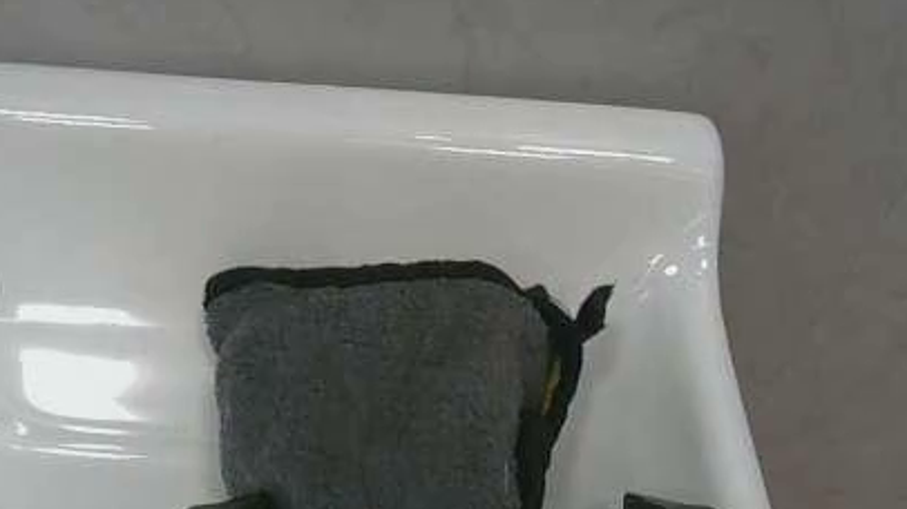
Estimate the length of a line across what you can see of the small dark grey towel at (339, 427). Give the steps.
Physical size ≈ 8.5 cm
Endpoints: (219, 429), (560, 425)
Size in pixels = sqrt((560 - 219)^2 + (429 - 425)^2) = 341 px
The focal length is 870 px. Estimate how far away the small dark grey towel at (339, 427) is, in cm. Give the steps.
Depth = focal length * physical size / size in pixels = 870 * 8.5 / 341 = 21.7 cm
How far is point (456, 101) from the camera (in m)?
0.250
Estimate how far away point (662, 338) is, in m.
0.235
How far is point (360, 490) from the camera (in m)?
0.196
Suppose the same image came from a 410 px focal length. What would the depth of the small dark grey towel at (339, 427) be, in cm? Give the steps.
Depth = focal length * physical size / size in pixels = 410 * 8.5 / 341 = 10.2 cm
